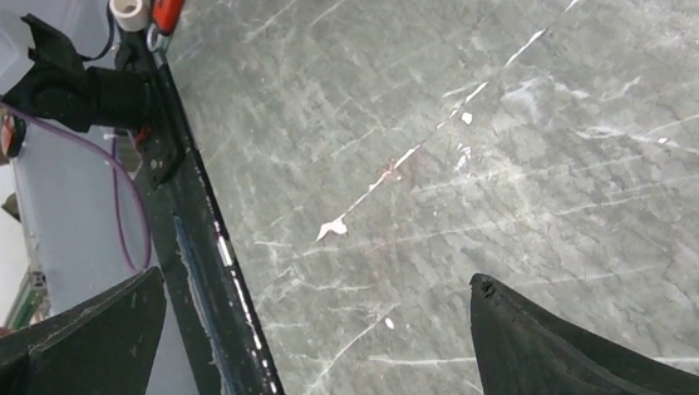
distance from camera to point column 73, row 371 (metres) ... 0.095
farther from camera (point column 574, row 287 vs point column 434, row 223) ... point column 434, row 223
point column 597, row 380 observed depth (metres) ... 0.076
depth at point column 87, row 189 (metres) ... 0.756
point column 574, row 287 ↔ point column 471, row 28 distance (metres) ... 0.158
